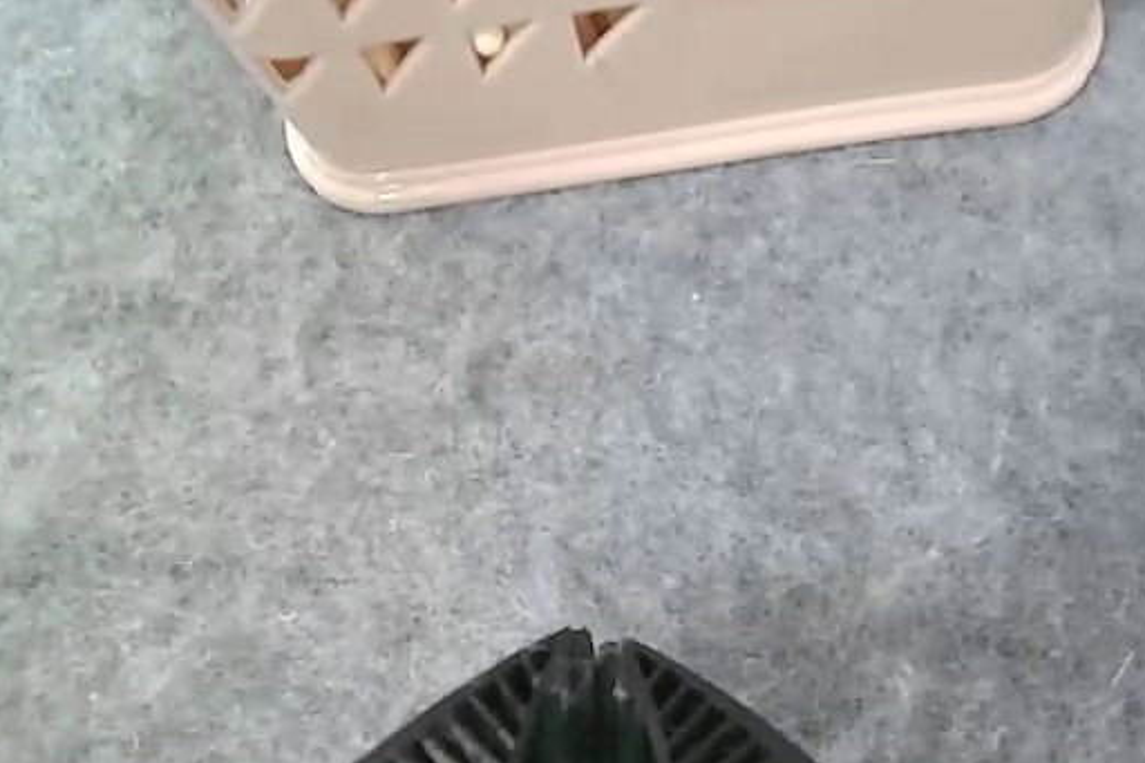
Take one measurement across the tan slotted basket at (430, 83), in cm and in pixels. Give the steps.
True span ~ 13.5 cm
Opposite edges: (267, 87), (1079, 87)
Span in the image = 1079 - 267 = 812 px
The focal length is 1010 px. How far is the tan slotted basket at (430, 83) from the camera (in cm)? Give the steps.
Depth = focal length * true span / span in the image = 1010 * 13.5 / 812 = 16.8 cm
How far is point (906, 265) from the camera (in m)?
0.17
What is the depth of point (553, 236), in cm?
18.0
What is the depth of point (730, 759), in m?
0.10
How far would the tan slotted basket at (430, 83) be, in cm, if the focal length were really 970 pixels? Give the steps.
Depth = focal length * true span / span in the image = 970 * 13.5 / 812 = 16.1 cm
